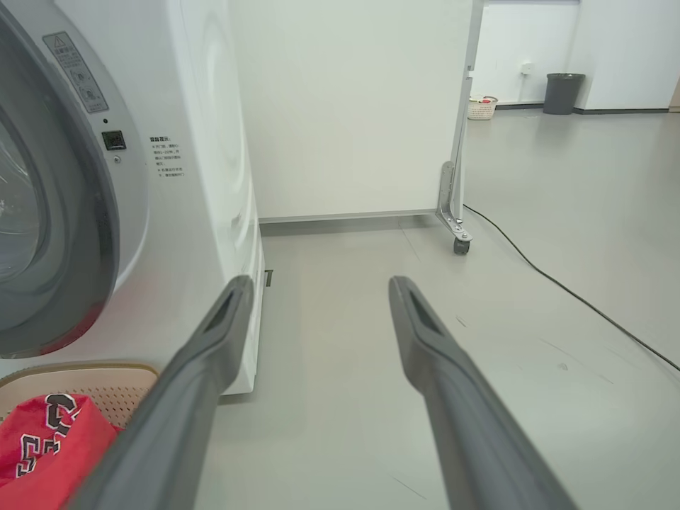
[request] Estimate the camera's range to the washer seen at (194,177). Measure in inches.
[reply] 15.2
[request] Compare the spot at (329,133) with the spot at (372,222): which one is closer to the camera?
[reply] spot at (329,133)
[request] Tell me if the spot at (591,185) is nearer to the camera than 30 inches.
[reply] no
[request] Do you think the spot at (178,328) or the spot at (106,229) is closer to the camera?
[reply] spot at (106,229)
[request] Which object lies further away from the lens, the spot at (220,23) or the spot at (600,250)?
[reply] spot at (600,250)
[request] Tell me how far it is between the washer seen at (194,177) and the spot at (372,222). Measure in inches.
[reply] 36.6
